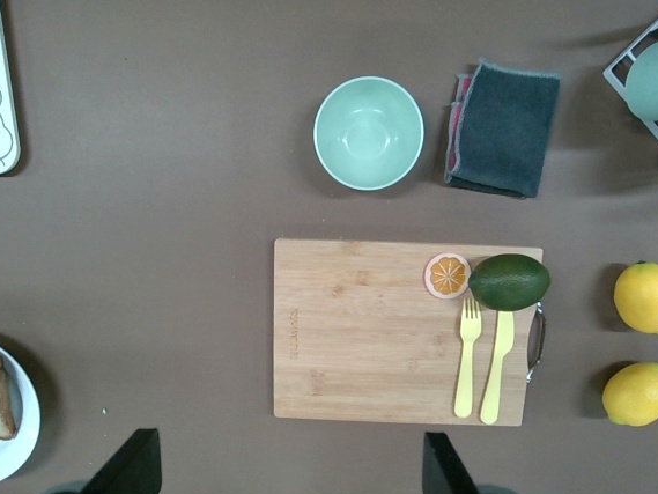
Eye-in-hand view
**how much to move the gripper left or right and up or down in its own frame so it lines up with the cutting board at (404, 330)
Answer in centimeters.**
11.4 cm right; 5.0 cm down

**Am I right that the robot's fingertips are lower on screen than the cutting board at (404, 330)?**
yes

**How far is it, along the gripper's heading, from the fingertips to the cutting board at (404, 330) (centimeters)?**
about 39.7 cm

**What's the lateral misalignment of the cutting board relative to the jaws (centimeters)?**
11.4 cm right

